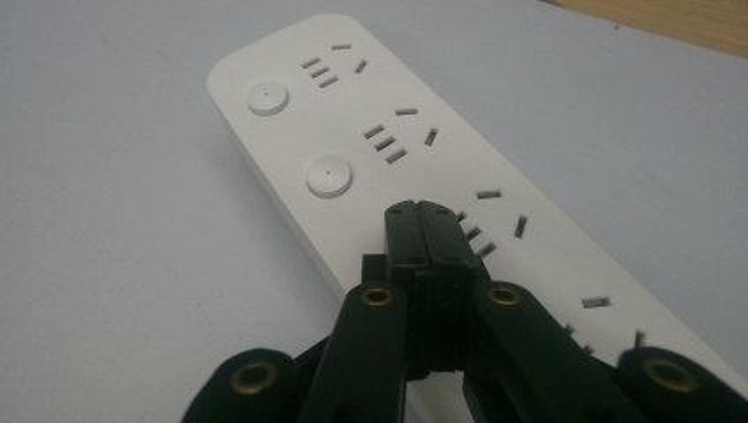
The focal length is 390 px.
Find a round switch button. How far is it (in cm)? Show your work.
Position in the image: (269, 92)
Opposite edges: (247, 98), (288, 98)
Size in the image = 288 - 247 = 41 px
Physical size ≈ 1.5 cm
Depth = focal length × physical size / size in the image = 390 × 1.5 / 41 = 14.3 cm
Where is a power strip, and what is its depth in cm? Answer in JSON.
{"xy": [357, 143], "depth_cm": 12.8}
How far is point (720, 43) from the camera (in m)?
0.21
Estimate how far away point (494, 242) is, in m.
0.11
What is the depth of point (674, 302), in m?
0.13
